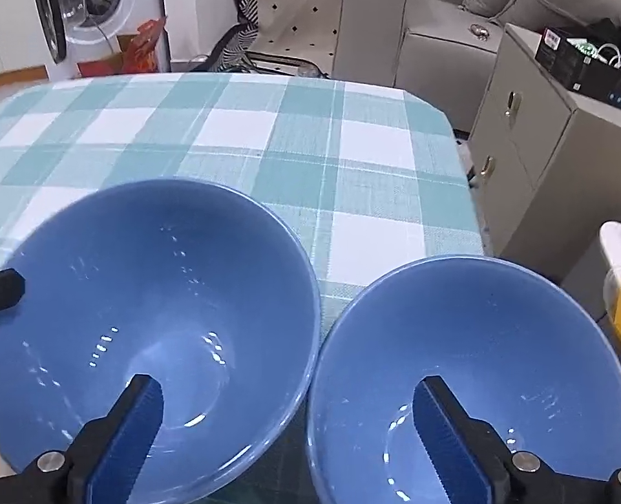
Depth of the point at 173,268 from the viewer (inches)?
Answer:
8.9
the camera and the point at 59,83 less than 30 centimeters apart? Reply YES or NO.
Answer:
NO
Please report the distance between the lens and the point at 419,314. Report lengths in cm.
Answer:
20.0
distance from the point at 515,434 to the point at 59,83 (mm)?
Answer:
715
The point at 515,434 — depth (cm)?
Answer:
18.9
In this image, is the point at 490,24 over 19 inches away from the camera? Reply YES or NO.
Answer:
YES
